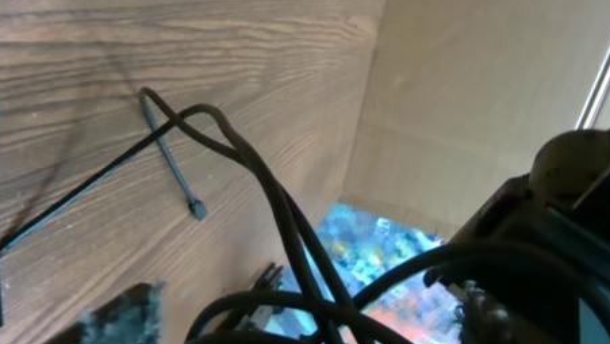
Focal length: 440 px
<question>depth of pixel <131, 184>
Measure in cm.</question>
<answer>30.5 cm.</answer>
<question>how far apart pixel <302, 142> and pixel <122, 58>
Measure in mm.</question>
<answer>Roughly 398 mm in a straight line.</answer>
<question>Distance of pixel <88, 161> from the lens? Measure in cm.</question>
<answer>Somewhere near 26.0 cm.</answer>
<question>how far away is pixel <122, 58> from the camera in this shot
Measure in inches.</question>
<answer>It's roughly 10.2 in from the lens.</answer>
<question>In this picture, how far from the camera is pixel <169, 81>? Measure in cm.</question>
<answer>Close to 30.9 cm.</answer>
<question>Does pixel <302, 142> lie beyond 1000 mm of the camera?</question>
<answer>no</answer>
